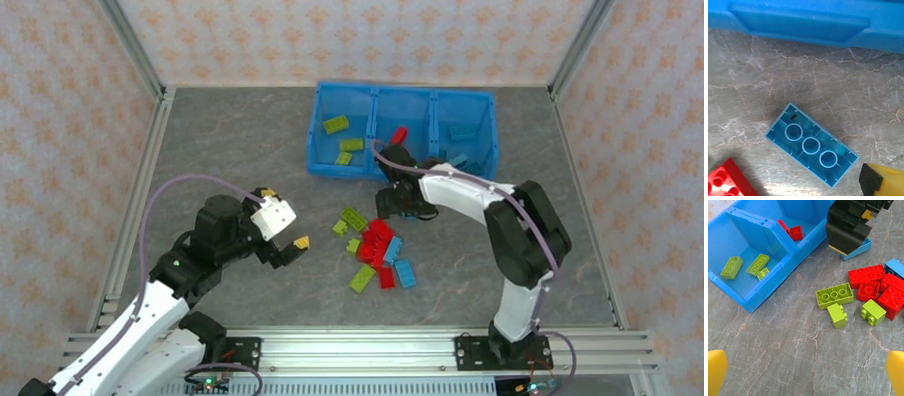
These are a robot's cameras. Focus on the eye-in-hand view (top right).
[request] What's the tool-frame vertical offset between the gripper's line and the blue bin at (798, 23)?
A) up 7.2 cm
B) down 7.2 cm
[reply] A
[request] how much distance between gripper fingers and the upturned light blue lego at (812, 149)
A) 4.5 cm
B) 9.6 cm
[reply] A
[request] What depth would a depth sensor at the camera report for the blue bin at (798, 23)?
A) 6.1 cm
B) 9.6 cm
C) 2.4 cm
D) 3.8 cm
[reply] B
